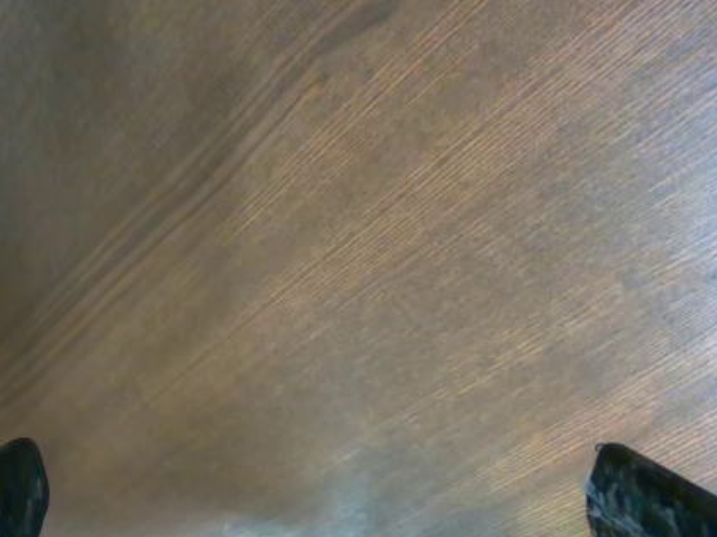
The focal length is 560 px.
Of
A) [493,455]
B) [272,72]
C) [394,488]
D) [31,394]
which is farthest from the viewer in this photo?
[31,394]

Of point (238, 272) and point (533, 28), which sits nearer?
point (533, 28)

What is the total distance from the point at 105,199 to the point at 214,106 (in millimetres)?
102

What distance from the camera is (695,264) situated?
27.1 cm

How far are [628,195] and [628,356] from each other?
0.268 ft

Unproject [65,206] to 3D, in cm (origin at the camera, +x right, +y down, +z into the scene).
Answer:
(-19.7, -4.2, 36.0)

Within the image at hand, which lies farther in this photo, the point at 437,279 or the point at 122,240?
the point at 122,240

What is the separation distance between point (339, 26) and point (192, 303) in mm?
188

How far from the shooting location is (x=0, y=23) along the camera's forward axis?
1.107 feet

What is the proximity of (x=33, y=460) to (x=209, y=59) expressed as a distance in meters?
0.266

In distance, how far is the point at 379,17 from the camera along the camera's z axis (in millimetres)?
278

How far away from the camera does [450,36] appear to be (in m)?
0.272

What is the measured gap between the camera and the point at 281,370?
0.348 m

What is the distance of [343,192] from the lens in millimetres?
306

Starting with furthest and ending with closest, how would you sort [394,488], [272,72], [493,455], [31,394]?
[31,394]
[394,488]
[493,455]
[272,72]

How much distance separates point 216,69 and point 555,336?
234mm

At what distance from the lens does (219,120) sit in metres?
0.315

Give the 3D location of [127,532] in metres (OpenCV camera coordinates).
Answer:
(-0.186, 0.213, 0.429)

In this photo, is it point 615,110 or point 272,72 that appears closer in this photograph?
point 615,110

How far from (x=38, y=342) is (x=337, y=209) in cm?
26.2

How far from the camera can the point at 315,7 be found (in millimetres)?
285

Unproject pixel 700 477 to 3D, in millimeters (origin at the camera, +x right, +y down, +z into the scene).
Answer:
(177, 109, 297)

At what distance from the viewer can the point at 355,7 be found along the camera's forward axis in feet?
0.919
